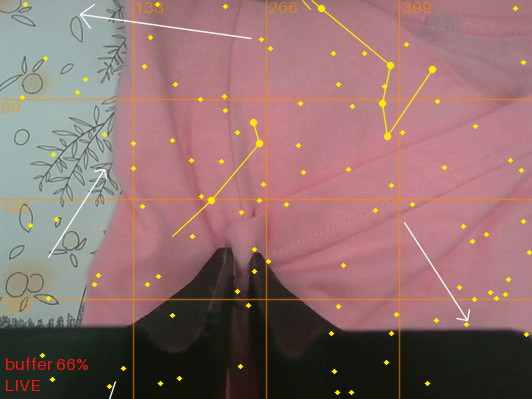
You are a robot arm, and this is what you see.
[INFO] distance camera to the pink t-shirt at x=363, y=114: 17.0cm
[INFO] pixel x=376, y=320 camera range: 15.6cm
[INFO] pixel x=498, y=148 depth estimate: 17.2cm
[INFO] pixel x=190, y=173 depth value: 15.2cm
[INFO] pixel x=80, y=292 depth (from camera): 14.3cm
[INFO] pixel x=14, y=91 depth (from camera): 15.2cm
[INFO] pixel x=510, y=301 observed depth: 16.7cm
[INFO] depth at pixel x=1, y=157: 14.7cm
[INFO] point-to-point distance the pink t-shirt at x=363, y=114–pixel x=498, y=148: 5.8cm
